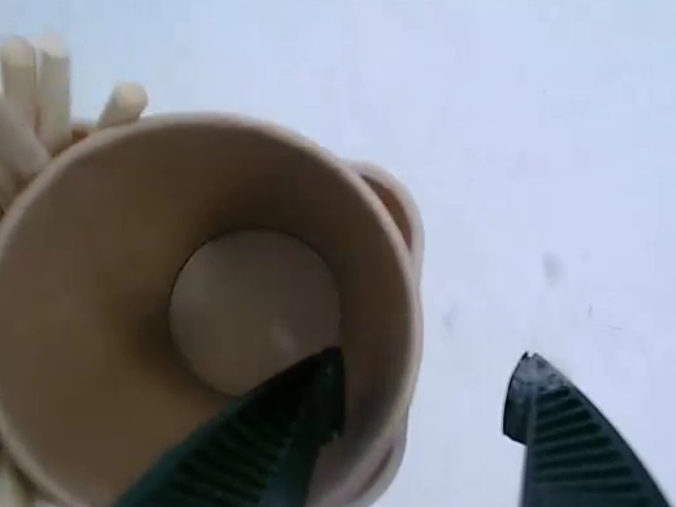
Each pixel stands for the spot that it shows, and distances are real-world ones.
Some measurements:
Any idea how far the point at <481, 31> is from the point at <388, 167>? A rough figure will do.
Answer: 3 inches
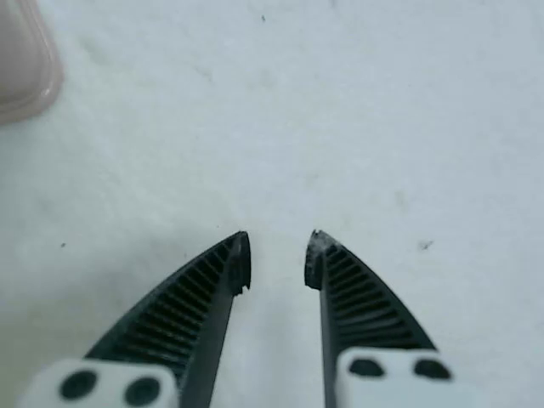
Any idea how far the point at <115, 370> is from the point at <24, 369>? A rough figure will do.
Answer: 4 inches
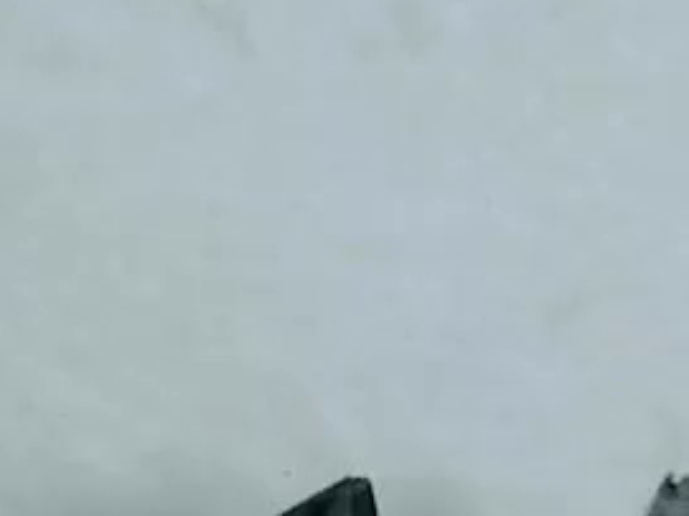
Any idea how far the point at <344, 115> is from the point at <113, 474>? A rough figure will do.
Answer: 3 inches
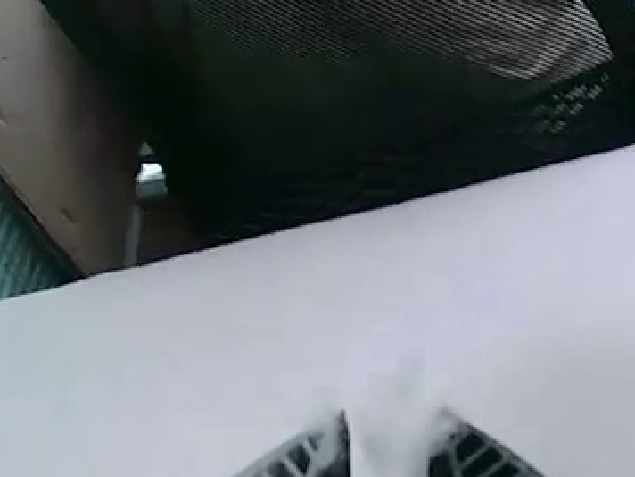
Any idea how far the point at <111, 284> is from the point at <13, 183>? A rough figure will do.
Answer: 33 inches
